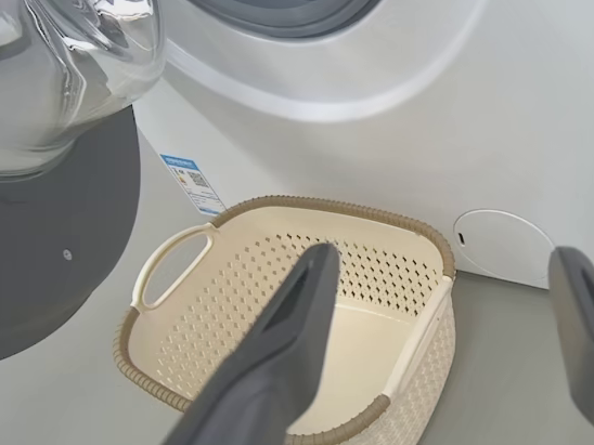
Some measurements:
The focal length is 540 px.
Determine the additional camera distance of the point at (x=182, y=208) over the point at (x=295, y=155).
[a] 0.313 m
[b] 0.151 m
[a] 0.313 m
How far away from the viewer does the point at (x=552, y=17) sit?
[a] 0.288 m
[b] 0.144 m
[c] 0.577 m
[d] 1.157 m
[a] 0.288 m
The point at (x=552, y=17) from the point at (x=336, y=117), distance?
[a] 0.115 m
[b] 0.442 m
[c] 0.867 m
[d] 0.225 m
[d] 0.225 m
